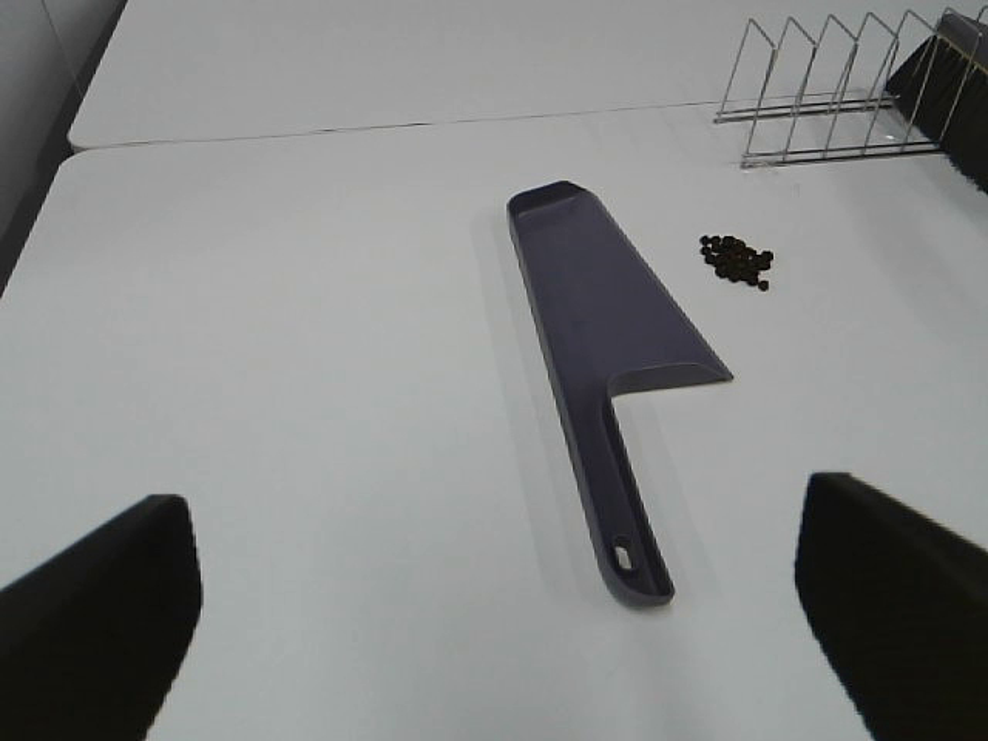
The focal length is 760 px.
To reach the dustpan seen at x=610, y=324, the hand has to go right.
Projected onto the approach axis, the distance from the fingertips to the dustpan comes to 0.36 m.
